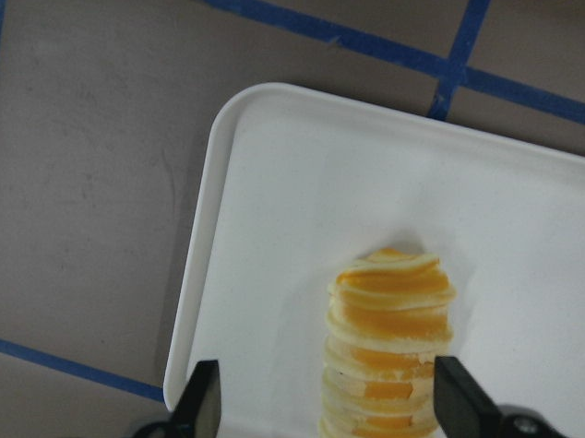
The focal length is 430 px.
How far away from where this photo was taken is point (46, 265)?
261 millimetres

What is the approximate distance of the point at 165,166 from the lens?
23.9 centimetres

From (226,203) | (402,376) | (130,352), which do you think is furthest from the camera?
(130,352)

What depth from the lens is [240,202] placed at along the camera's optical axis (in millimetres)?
239

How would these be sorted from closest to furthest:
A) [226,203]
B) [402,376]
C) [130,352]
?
[402,376], [226,203], [130,352]

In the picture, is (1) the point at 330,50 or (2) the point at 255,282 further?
(2) the point at 255,282

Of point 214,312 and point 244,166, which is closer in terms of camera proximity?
point 244,166

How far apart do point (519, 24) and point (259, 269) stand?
186 millimetres

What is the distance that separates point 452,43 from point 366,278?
12.6 centimetres

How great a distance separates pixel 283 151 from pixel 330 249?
61 millimetres

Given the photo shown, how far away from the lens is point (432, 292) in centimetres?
21.6

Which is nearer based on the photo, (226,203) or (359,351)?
(359,351)

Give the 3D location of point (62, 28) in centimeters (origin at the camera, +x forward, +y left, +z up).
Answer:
(22.4, 12.1, 10.1)

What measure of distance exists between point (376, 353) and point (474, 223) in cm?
8.9

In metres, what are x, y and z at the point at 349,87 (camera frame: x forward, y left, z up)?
(0.221, -0.029, 0.069)

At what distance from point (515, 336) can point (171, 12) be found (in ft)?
0.858

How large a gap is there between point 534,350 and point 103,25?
301 millimetres

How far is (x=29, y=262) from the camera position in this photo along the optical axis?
0.261 metres

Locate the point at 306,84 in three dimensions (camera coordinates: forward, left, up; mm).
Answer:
(222, -7, 70)

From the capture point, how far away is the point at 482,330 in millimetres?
249

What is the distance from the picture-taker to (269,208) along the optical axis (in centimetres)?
23.9

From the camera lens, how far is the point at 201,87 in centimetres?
22.7

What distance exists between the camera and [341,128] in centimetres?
22.5
